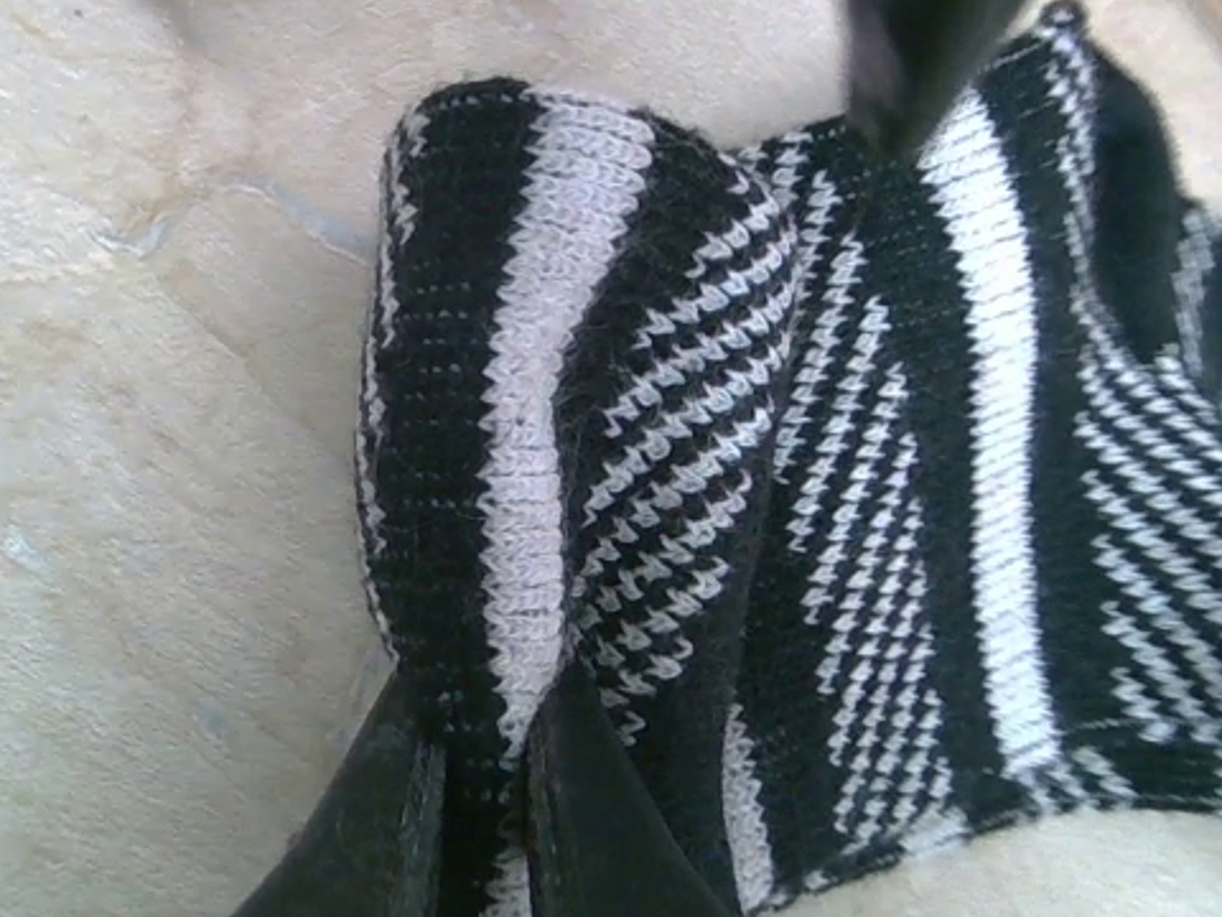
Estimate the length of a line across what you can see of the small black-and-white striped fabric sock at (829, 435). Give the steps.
Physical size ≈ 8.3 cm
Edges: (789, 135), (888, 865)
Apparent size = √((888 - 789)² + (865 - 135)²) = 737 px
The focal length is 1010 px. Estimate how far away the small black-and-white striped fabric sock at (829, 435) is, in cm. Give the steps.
Depth = focal length · physical size / apparent size = 1010 · 8.3 / 737 = 11.4 cm
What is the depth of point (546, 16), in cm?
13.0
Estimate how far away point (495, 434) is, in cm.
7.9
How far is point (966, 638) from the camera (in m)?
0.112
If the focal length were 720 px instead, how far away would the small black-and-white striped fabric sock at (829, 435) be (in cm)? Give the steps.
Depth = focal length · physical size / apparent size = 720 · 8.3 / 737 = 8.1 cm
